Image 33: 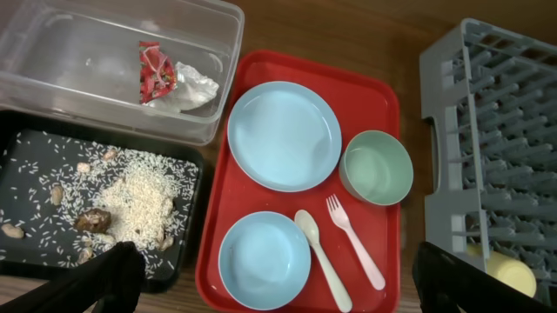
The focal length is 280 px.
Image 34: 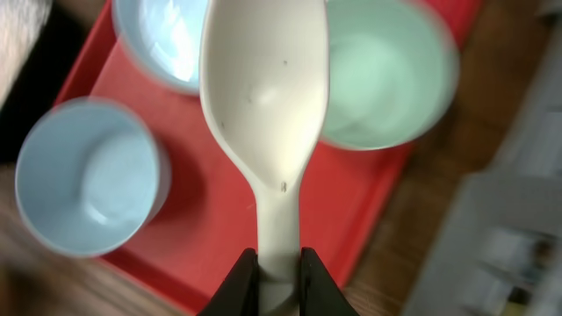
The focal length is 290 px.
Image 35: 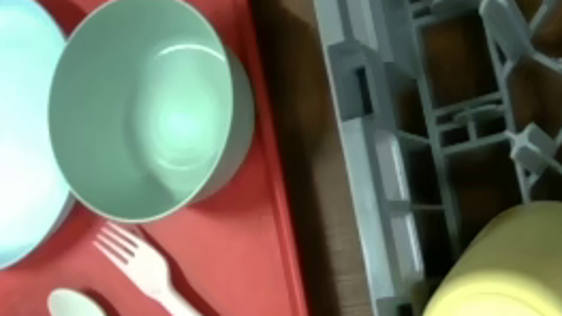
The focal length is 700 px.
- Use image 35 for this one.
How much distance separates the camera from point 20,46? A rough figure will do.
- 469mm
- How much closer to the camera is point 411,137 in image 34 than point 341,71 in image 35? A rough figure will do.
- 57mm
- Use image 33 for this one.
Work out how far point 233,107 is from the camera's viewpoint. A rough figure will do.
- 436mm
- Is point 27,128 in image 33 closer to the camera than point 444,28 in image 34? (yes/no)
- No
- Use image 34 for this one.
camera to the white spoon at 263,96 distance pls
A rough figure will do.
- 102mm
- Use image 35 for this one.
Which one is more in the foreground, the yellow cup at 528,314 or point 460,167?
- The yellow cup at 528,314
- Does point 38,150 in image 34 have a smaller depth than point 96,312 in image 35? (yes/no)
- Yes
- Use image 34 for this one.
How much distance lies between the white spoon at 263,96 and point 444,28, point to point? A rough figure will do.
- 229mm
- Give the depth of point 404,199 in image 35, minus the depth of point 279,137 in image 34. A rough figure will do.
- 170mm
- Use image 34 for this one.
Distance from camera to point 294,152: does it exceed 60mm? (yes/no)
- Yes
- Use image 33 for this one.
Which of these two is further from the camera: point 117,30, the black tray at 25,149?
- Point 117,30
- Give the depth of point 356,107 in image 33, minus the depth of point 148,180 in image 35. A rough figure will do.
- 103mm
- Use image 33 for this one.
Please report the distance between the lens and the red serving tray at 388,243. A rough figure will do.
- 447mm
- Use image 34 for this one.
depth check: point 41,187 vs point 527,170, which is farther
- Point 41,187
